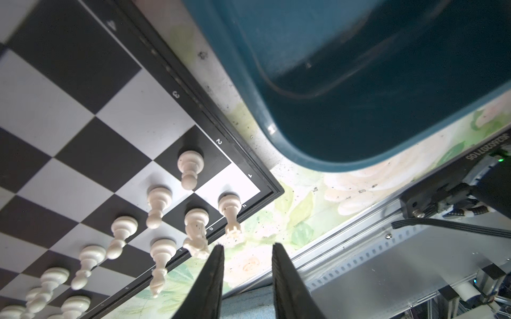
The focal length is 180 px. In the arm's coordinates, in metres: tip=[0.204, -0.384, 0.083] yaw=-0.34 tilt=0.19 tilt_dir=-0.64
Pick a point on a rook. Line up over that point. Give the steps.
Rook: at (229, 212)
Going straight down, the gripper lands at: (235, 189)
Gap right in the picture: about -0.006 m
Gap up in the picture: about -0.009 m
Picture right, in the arm's axes = (cos(yaw), sin(yaw)) = (cos(-0.34), sin(-0.34)) = (0.943, -0.333)
Picture up, in the arm's axes = (-sin(yaw), cos(yaw)) = (0.333, 0.943)
Move = gap right * picture right + gap up * picture up = -0.006 * (0.943, -0.333) + (-0.009) * (0.333, 0.943) = (-0.009, -0.006) m
Target = tip + move = (0.204, -0.384) + (-0.009, -0.006) = (0.195, -0.390) m
Distance to move = sqrt((-0.009)^2 + (-0.006)^2) = 0.011 m
Lined up before the move (within 0.02 m)? 0.011 < 0.02, so yes
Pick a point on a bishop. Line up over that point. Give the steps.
Bishop: at (161, 260)
Going straight down, the gripper lands at: (235, 189)
Gap right in the picture: about -0.061 m
Gap up in the picture: about -0.047 m
Picture right, in the arm's axes = (cos(yaw), sin(yaw)) = (cos(-0.34), sin(-0.34)) = (0.943, -0.333)
Picture up, in the arm's axes = (-sin(yaw), cos(yaw)) = (0.333, 0.943)
Move = gap right * picture right + gap up * picture up = -0.061 * (0.943, -0.333) + (-0.047) * (0.333, 0.943) = (-0.073, -0.024) m
Target = tip + move = (0.204, -0.384) + (-0.073, -0.024) = (0.131, -0.408) m
Distance to move = sqrt((-0.073)^2 + (-0.024)^2) = 0.077 m
Lined up before the move (within 0.02 m)? 0.077 >= 0.02, so no
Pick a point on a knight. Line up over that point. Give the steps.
Knight: at (196, 229)
Going straight down, the gripper lands at: (235, 189)
Gap right in the picture: about -0.031 m
Gap up in the picture: about -0.016 m
Picture right, in the arm's axes = (cos(yaw), sin(yaw)) = (cos(-0.34), sin(-0.34)) = (0.943, -0.333)
Picture up, in the arm's axes = (-sin(yaw), cos(yaw)) = (0.333, 0.943)
Move = gap right * picture right + gap up * picture up = -0.031 * (0.943, -0.333) + (-0.016) * (0.333, 0.943) = (-0.035, -0.005) m
Target = tip + move = (0.204, -0.384) + (-0.035, -0.005) = (0.169, -0.389) m
Distance to move = sqrt((-0.035)^2 + (-0.005)^2) = 0.035 m
Lined up before the move (within 0.02 m)? 0.035 >= 0.02, so no
